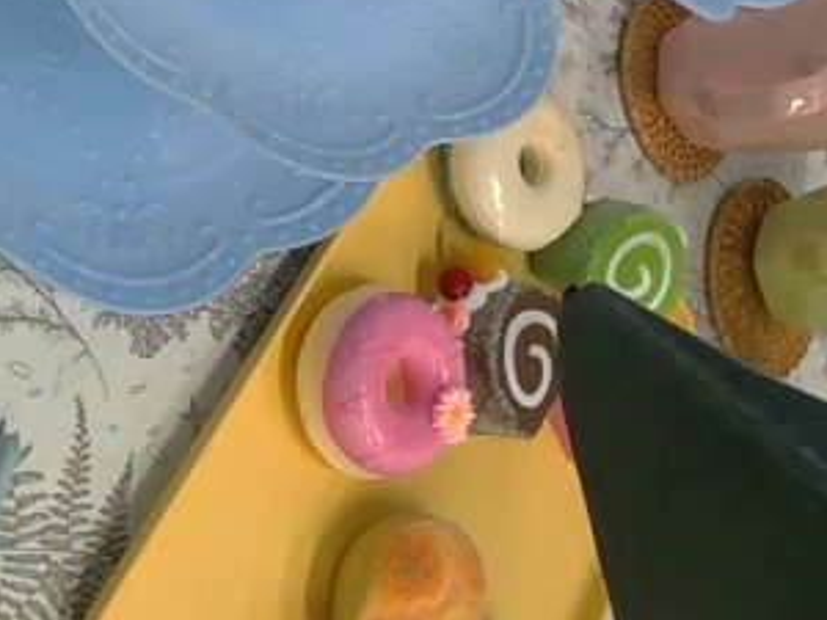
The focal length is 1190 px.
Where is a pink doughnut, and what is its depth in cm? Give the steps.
Position in the image: (384, 345)
Opposite edges: (351, 475), (407, 296)
Size in pixels = sqrt((407 - 351)^2 + (475 - 296)^2) = 188 px
Physical size: about 6.5 cm
Depth = focal length * physical size / size in pixels = 1190 * 6.5 / 188 = 41.1 cm
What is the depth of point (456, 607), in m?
0.42
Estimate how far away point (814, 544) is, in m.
0.08
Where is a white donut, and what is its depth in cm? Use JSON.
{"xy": [514, 172], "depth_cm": 47.2}
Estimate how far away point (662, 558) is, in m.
0.11
